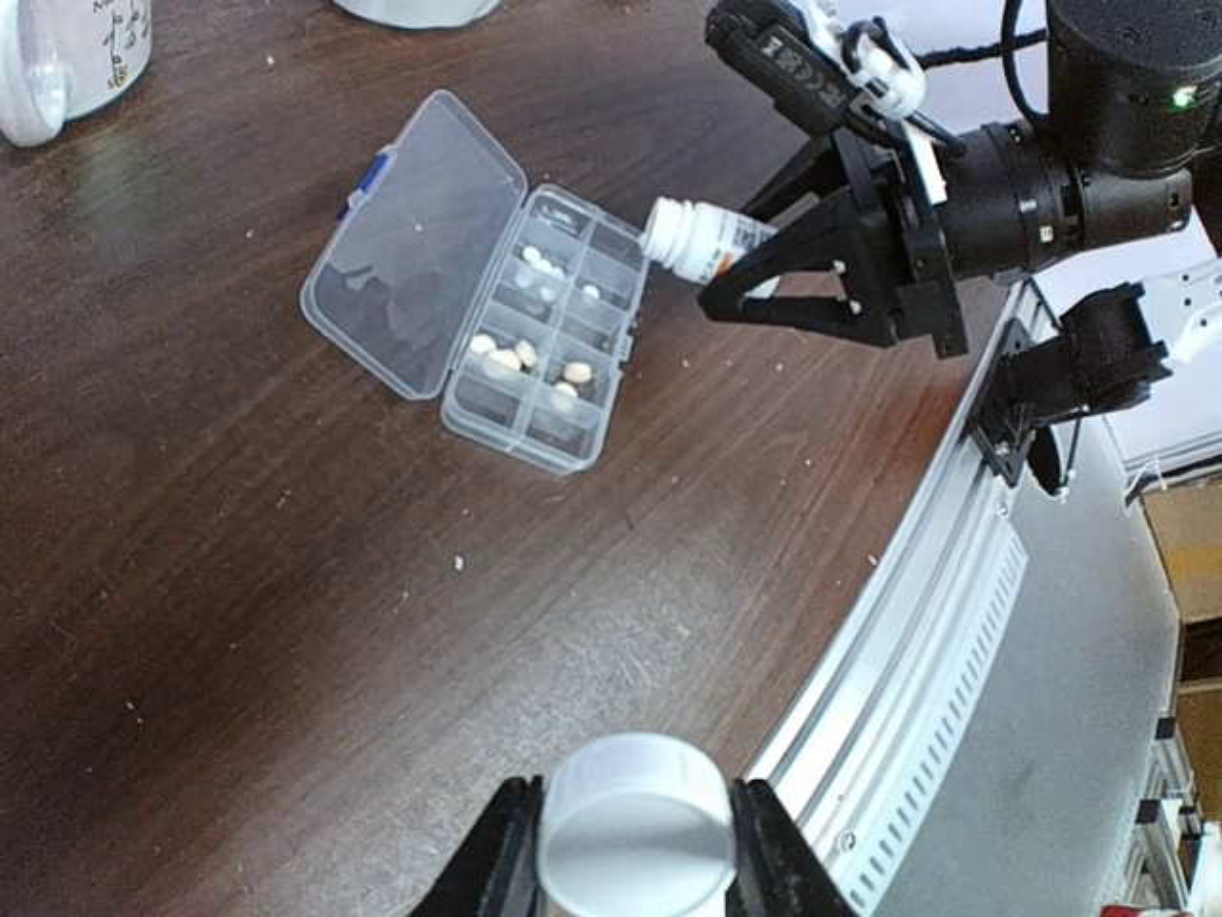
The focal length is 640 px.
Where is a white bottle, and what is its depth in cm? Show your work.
Pixel: (697, 239)
Endpoints: (649, 221), (740, 258)
Size in the image = √((740 − 649)² + (258 − 221)²) = 98 px
Actual size ≈ 3.9 cm
Depth = focal length × actual size ÷ size in the image = 640 × 3.9 ÷ 98 = 25.5 cm
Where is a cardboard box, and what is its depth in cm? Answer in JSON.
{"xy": [1186, 514], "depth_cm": 58.8}
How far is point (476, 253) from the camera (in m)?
0.25
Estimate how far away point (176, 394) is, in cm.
19.4
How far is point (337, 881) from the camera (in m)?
0.18
